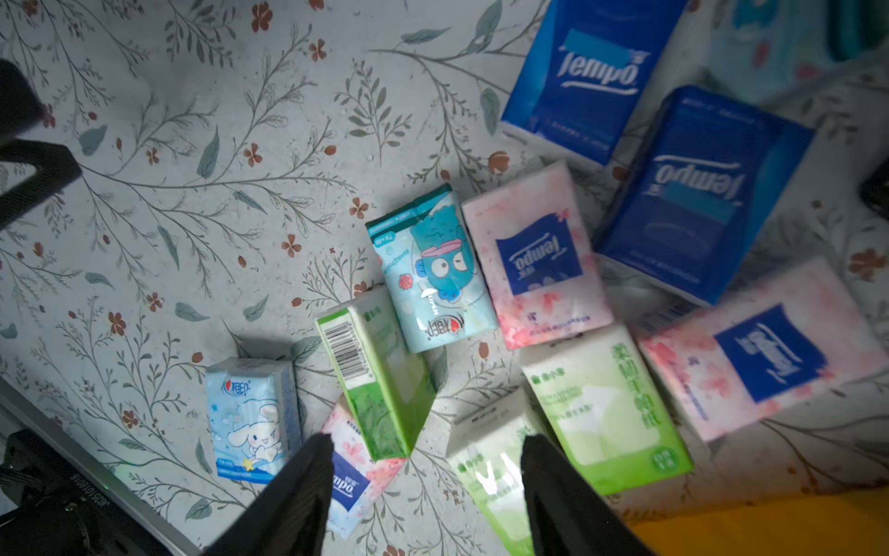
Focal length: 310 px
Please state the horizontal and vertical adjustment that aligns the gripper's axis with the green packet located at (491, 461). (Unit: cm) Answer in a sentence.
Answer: In gripper coordinates, pointing the fingers straight at the green packet located at (491, 461) calls for a shift of 3.2 cm right and 7.3 cm down.
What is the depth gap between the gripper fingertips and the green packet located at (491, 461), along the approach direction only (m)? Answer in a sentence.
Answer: Depth-wise, along the approach, the green packet located at (491, 461) lies in front of the fingers by 0.046 m.
